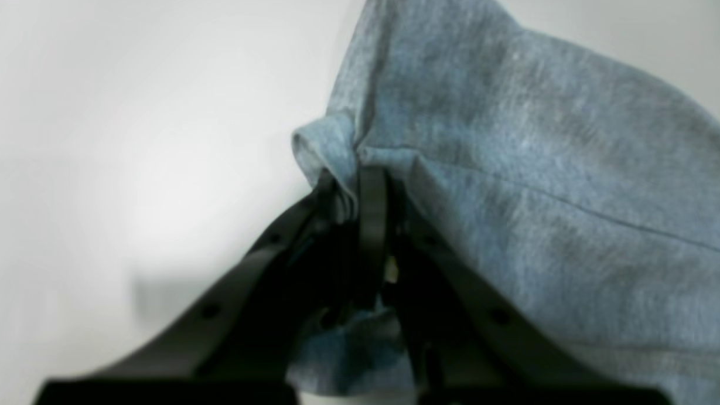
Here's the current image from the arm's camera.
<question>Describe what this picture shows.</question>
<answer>A black gripper is pinching a piece of blue-grey fabric over a pale, plain surface.</answer>
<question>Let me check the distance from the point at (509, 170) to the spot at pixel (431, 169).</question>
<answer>0.033 m.</answer>
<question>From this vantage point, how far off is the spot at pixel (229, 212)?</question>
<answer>0.127 m.</answer>
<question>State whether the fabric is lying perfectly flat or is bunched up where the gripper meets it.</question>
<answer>The fabric is bunched up where the gripper meets it.</answer>
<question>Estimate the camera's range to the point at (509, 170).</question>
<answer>0.130 m.</answer>
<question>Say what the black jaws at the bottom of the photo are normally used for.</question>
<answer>Gripping and holding objects</answer>
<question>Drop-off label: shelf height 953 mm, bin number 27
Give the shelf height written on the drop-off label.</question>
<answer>The shelf height is 953 mm.</answer>
